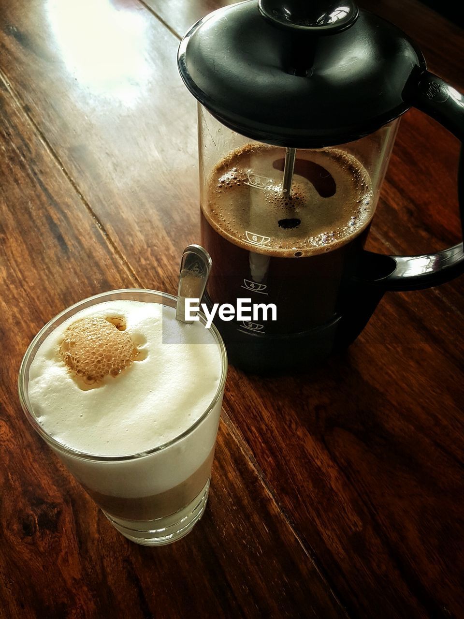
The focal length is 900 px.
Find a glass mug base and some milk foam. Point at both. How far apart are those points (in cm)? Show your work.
Glass mug base: pixel (163, 525), depth ≈ 43.1 cm
Milk foam: pixel (132, 391), depth ≈ 38.3 cm
Offset in the image plane ≈ 6.9 cm
Depth offset = 43.1 - 38.3 = 4.8 cm
Total distance = sqrt(offset in the image plane^2 + depth offset^2) = sqrt(6.9^2 + 4.8^2) = 8.4 cm
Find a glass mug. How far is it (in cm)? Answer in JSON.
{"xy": [150, 473], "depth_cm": 37.8}
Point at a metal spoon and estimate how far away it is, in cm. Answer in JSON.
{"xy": [192, 278], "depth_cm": 41.2}
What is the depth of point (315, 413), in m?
0.477
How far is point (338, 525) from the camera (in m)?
0.437
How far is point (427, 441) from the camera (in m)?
0.465
